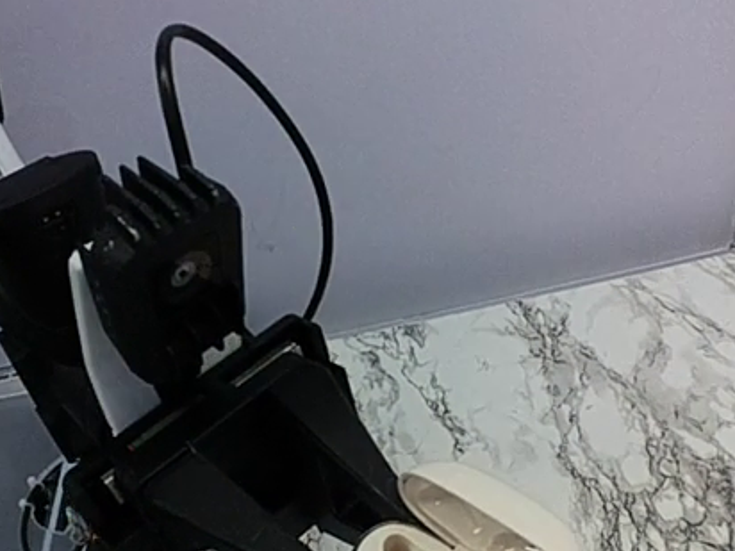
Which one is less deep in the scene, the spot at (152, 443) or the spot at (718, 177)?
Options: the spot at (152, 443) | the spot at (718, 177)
the spot at (152, 443)
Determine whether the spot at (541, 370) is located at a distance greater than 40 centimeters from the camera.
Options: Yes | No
Yes
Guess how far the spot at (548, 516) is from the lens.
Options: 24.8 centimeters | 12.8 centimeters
12.8 centimeters
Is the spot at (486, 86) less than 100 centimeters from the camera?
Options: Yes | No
Yes
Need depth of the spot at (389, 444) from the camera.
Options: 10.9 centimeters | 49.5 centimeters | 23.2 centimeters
49.5 centimeters
